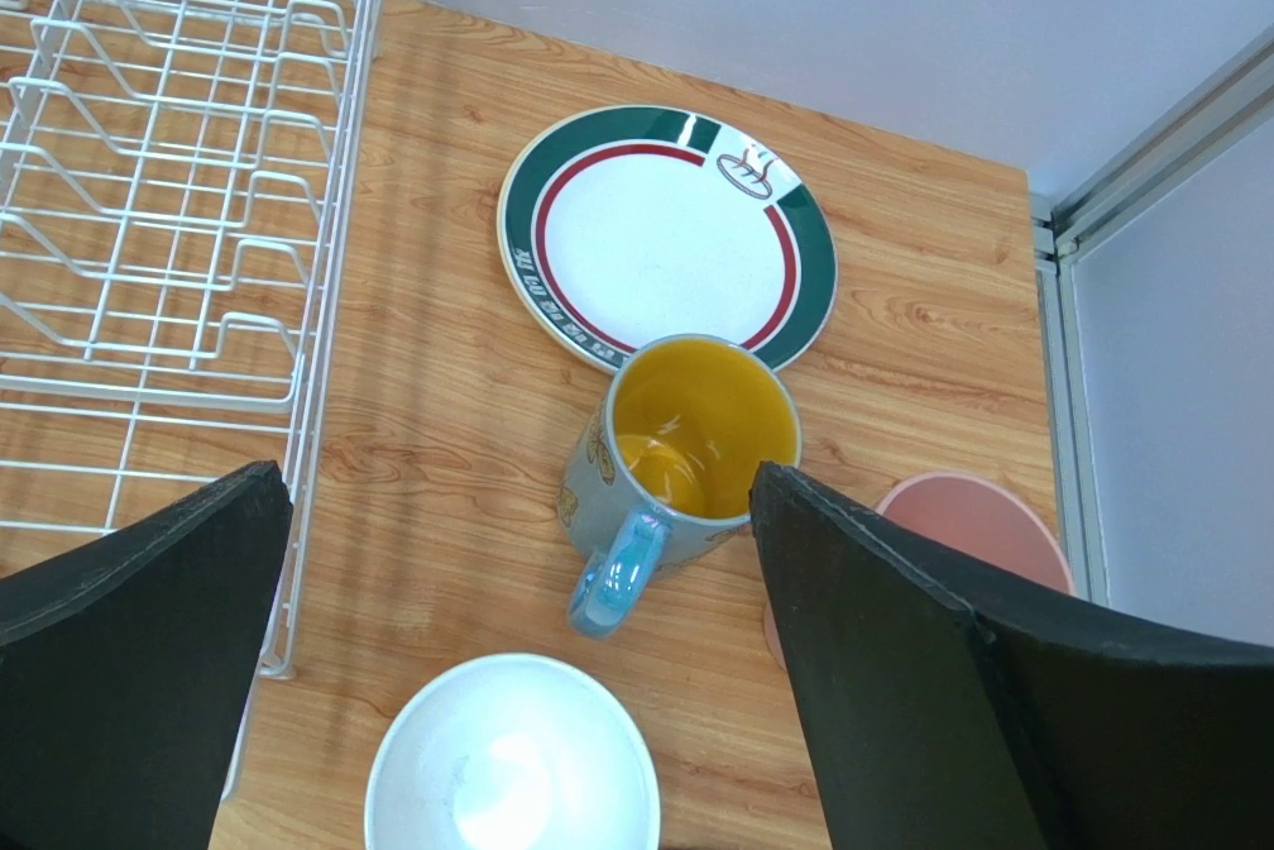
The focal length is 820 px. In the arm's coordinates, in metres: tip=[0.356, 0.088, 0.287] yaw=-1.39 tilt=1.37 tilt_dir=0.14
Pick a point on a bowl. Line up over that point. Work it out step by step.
Bowl: pixel (515, 763)
Going straight down, the gripper lands at: (445, 671)
Offset right in the picture: about 0.036 m
Offset up in the picture: about -0.032 m
Picture right, in the arm's axes = (cos(yaw), sin(yaw)) = (cos(-1.39), sin(-1.39)) = (0.180, -0.984)
Picture up, in the arm's axes = (-sin(yaw), cos(yaw)) = (0.984, 0.180)
Move = offset right * picture right + offset up * picture up = 0.036 * (0.180, -0.984) + (-0.032) * (0.984, 0.180) = (-0.025, -0.041) m
Goal = tip + move = (0.356, 0.088) + (-0.025, -0.041) = (0.331, 0.047) m
Distance to move = sqrt((-0.025)^2 + (-0.041)^2) = 0.048 m
Already lined up (within 0.02 m)? 0.048 >= 0.02, so no
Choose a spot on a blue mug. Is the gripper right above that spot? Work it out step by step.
Blue mug: pixel (694, 418)
Going straight down, the gripper lands at: (445, 671)
Offset right in the picture: about 0.119 m
Offset up in the picture: about 0.125 m
Picture right, in the arm's axes = (cos(yaw), sin(yaw)) = (cos(-1.39), sin(-1.39)) = (0.180, -0.984)
Picture up, in the arm's axes = (-sin(yaw), cos(yaw)) = (0.984, 0.180)
Move = offset right * picture right + offset up * picture up = 0.119 * (0.180, -0.984) + 0.125 * (0.984, 0.180) = (0.144, -0.095) m
Goal = tip + move = (0.356, 0.088) + (0.144, -0.095) = (0.500, -0.007) m
Distance to move = sqrt(0.144^2 + (-0.095)^2) = 0.173 m
Lined up (within 0.02 m)? 0.173 >= 0.02, so no
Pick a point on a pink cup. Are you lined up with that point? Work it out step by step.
Pink cup: pixel (953, 506)
Going straight down, the gripper lands at: (445, 671)
Offset right in the picture: about 0.209 m
Offset up in the picture: about 0.063 m
Picture right, in the arm's axes = (cos(yaw), sin(yaw)) = (cos(-1.39), sin(-1.39)) = (0.180, -0.984)
Picture up, in the arm's axes = (-sin(yaw), cos(yaw)) = (0.984, 0.180)
Move = offset right * picture right + offset up * picture up = 0.209 * (0.180, -0.984) + 0.063 * (0.984, 0.180) = (0.100, -0.194) m
Goal = tip + move = (0.356, 0.088) + (0.100, -0.194) = (0.456, -0.106) m
Distance to move = sqrt(0.100^2 + (-0.194)^2) = 0.218 m
Lined up (within 0.02 m)? 0.218 >= 0.02, so no
